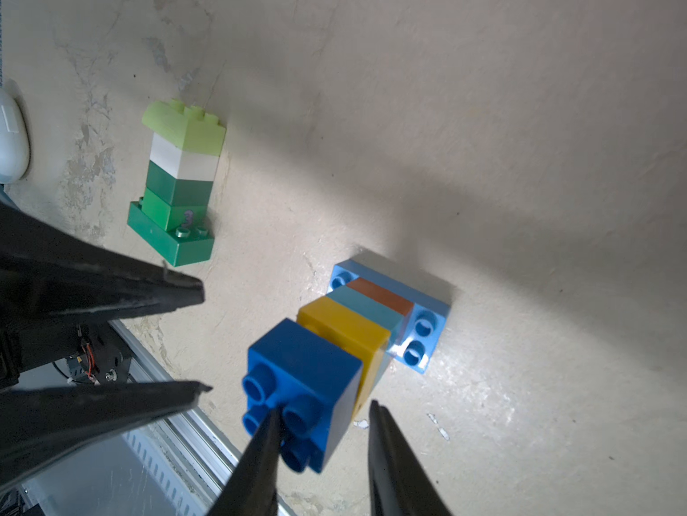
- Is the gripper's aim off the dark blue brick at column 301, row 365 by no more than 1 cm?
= Nope
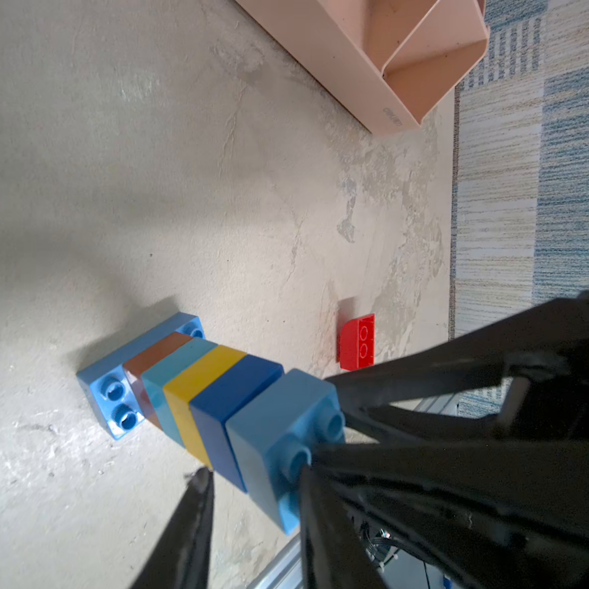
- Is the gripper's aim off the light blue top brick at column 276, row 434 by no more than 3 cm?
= Yep
